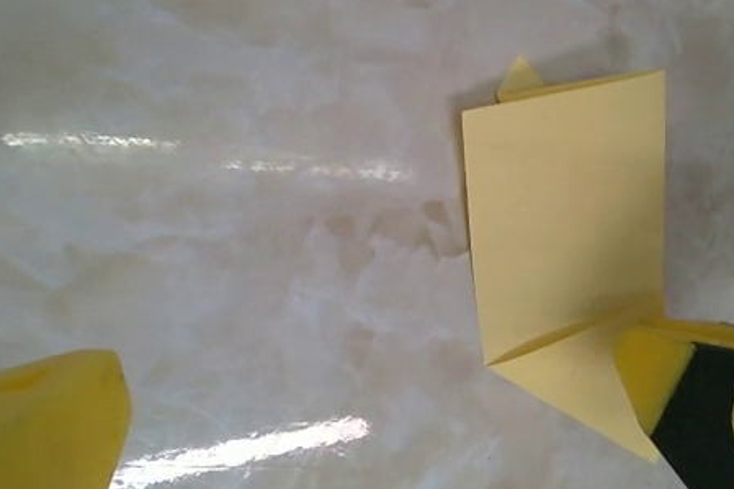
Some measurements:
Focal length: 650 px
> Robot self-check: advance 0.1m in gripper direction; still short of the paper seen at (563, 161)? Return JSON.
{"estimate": true}
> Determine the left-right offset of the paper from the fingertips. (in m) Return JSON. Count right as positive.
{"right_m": 0.051}
